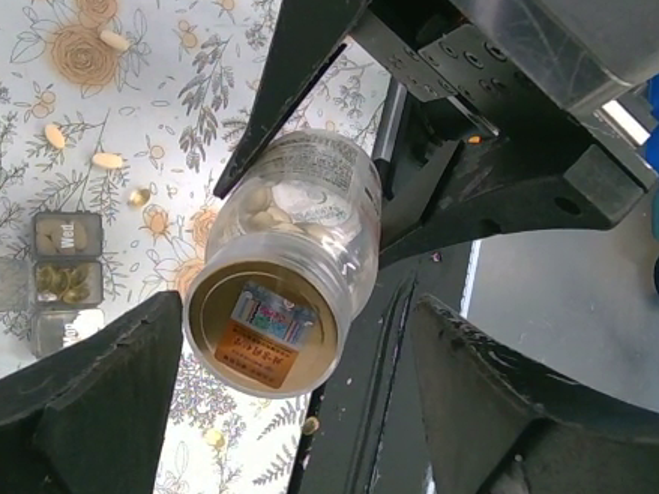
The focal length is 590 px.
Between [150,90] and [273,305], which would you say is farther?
[150,90]

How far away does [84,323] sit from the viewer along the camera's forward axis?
13.80 inches

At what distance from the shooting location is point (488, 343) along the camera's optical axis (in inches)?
4.23

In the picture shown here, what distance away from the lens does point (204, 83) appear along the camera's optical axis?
0.42 m

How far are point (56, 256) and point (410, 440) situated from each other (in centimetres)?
31.0

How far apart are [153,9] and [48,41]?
0.08 metres

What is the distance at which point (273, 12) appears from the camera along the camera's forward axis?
0.46 m

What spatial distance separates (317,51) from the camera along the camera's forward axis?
0.524 ft

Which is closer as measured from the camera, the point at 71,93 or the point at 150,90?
the point at 71,93

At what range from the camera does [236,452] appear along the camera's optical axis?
1.320 ft

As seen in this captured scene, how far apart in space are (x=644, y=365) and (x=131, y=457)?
27.69 inches

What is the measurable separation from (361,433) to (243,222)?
0.34 m

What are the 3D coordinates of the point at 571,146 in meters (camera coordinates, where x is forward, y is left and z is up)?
(0.146, -0.059, 0.025)

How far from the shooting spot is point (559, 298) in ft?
2.00

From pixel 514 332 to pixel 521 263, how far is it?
0.226 feet

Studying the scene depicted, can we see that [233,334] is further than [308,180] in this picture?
No

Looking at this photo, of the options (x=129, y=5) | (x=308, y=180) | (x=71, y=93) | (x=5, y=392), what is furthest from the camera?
(x=129, y=5)

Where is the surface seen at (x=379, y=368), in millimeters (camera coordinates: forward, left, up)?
(475, -39, -97)

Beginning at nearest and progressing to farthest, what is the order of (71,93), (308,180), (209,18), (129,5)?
(308,180) < (71,93) < (129,5) < (209,18)

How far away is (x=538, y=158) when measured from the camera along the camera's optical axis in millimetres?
156

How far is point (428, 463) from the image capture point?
1.610 ft

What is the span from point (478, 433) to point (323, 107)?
40.7 centimetres

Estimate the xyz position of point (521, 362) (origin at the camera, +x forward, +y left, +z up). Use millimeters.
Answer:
(100, -32, -19)
